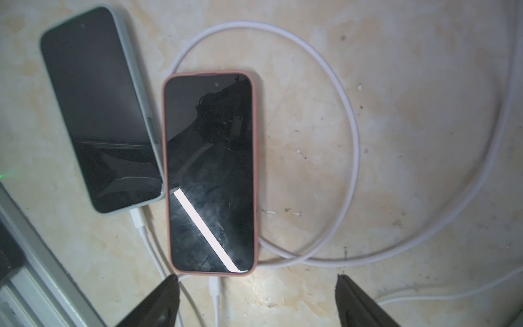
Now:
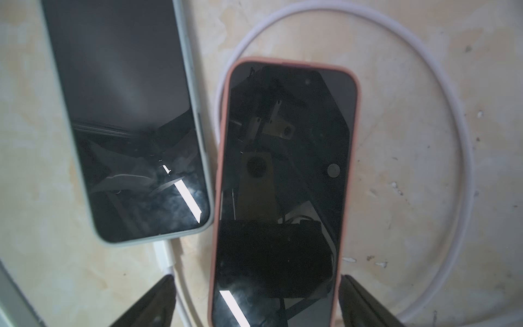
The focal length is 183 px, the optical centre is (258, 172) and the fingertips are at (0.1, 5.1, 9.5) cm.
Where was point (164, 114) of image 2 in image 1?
[133, 124]
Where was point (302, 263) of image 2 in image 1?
[230, 215]
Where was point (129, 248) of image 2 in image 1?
[117, 218]
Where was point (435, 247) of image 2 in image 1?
[338, 196]
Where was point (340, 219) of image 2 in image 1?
[252, 182]
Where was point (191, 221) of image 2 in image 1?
[152, 192]
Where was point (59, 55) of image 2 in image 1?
[58, 92]
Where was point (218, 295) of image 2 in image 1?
[174, 242]
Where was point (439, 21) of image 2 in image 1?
[317, 21]
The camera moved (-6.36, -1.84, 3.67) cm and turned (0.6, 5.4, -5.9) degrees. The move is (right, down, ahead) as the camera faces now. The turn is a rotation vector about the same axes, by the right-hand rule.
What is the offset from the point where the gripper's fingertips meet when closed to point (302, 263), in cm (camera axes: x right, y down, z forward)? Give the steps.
Same point in image 1: (230, 215)
Lens distortion: small
Corrected for the turn = (230, 215) rotated by (-0.6, -5.4, 5.9) degrees = (207, 214)
Disparity in x = 207 - 302 = -95 px
Pixels from centre = 207 - 258 = -51 px
Depth = (focal length × move right - pixels from centre × move ahead) / disparity = (183 × (-6.36) - (-51) × 3.67) / (-95) = (-1163.88 - (-187.17)) / (-95) = -976.71 / (-95) = 10.3 cm
Right of the camera ≈ 2.4 cm
Down from the camera ≈ 4.7 cm
Offset = (right, down, depth) - fingertips = (2.4, 4.7, 10.3) - (0.1, 5.1, 9.5) = (2.3, -0.4, 0.8) cm
Would closing now pinch that exact spot? maybe
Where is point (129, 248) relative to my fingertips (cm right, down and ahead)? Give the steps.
Same point in image 1: (117, 218)
Lens distortion: small
Corrected for the turn = (117, 218) rotated by (-0.6, -5.4, 5.9) degrees = (82, 207)
Disparity in x = 82 - 129 = -47 px
Pixels from centre = 82 - 258 = -176 px
Depth = (focal length × move right - pixels from centre × move ahead) / disparity = (183 × (-6.36) - (-176) × 3.67) / (-47) = (-1163.88 - (-645.92)) / (-47) = -517.96 / (-47) = 11.0 cm
Right of the camera ≈ -7.8 cm
Down from the camera ≈ 4.2 cm
Offset = (right, down, depth) - fingertips = (-7.8, 4.2, 11.0) - (0.1, 5.1, 9.5) = (-7.9, -0.9, 1.5) cm
Would closing now pinch that exact spot? no
